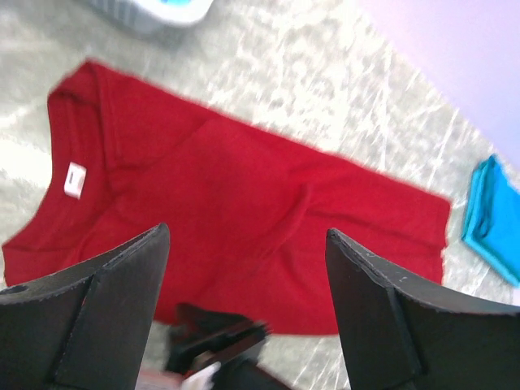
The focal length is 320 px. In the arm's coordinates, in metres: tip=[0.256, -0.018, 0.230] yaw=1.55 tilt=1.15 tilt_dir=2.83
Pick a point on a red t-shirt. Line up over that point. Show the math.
Red t-shirt: pixel (244, 187)
Where the gripper would land: (144, 245)
Gap right in the image: about 0.111 m
Gap up in the image: about 0.073 m
Image right, in the arm's axes = (cos(yaw), sin(yaw)) = (cos(1.55), sin(1.55)) = (0.021, 1.000)
Image up, in the arm's axes = (-sin(yaw), cos(yaw)) = (-1.000, 0.021)
Move = gap right * image right + gap up * image up = 0.111 * (0.021, 1.000) + 0.073 * (-1.000, 0.021) = (-0.071, 0.113) m
Goal = tip + move = (0.256, -0.018) + (-0.071, 0.113) = (0.185, 0.095) m
Length of the move = sqrt((-0.071)^2 + 0.113^2) = 0.133 m
Lined up to begin with (within 0.02 m)? 0.133 >= 0.02, so no
